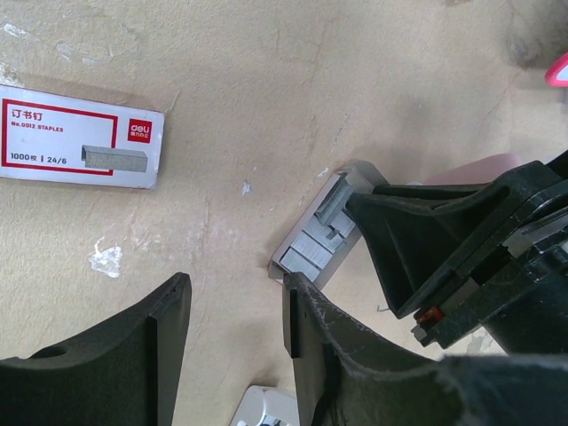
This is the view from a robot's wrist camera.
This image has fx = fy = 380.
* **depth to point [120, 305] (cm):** 20
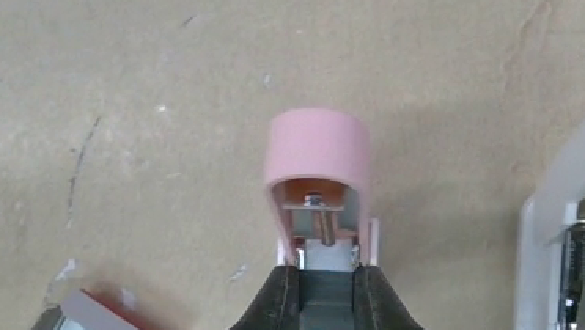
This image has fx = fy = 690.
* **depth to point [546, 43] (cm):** 19
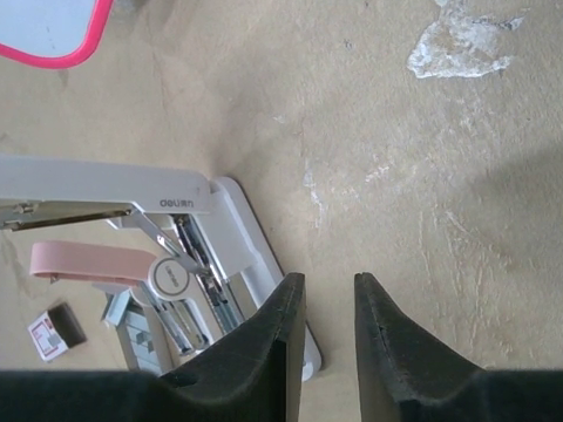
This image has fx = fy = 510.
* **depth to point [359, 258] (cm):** 21
